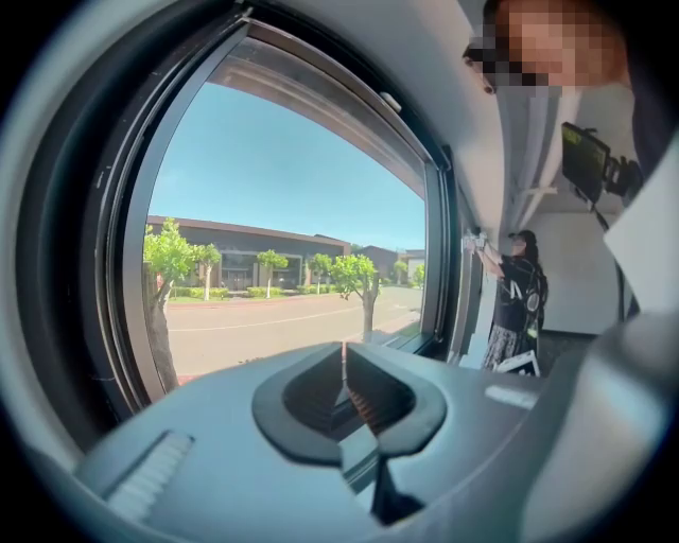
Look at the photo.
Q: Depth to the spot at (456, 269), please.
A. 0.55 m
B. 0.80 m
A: A.
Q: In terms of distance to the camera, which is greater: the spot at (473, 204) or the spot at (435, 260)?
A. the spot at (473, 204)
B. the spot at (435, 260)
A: A.
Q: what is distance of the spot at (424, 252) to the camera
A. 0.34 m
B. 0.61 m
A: B.
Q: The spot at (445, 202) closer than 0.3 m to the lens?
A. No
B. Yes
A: A.
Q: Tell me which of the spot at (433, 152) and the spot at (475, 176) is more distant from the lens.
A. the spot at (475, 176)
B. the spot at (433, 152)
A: A.
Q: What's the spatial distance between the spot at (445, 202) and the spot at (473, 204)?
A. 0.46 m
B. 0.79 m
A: B.
